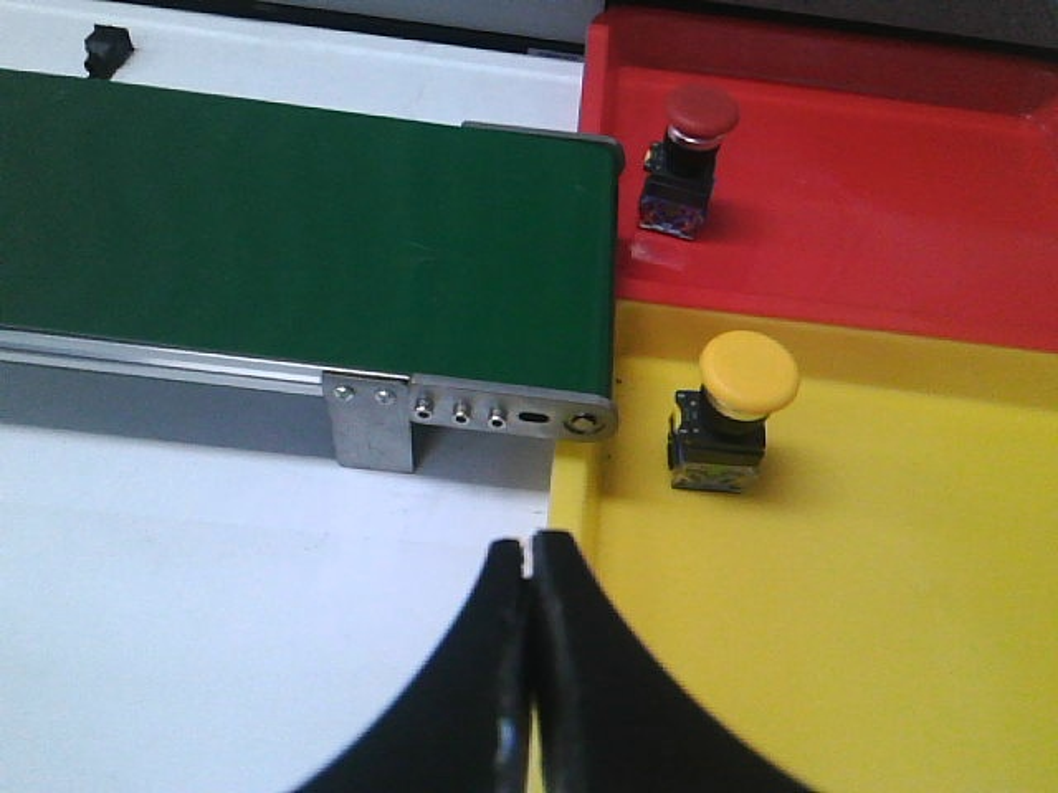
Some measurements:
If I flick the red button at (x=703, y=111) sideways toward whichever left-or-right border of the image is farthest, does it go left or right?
left
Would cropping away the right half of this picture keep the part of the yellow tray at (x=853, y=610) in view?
no
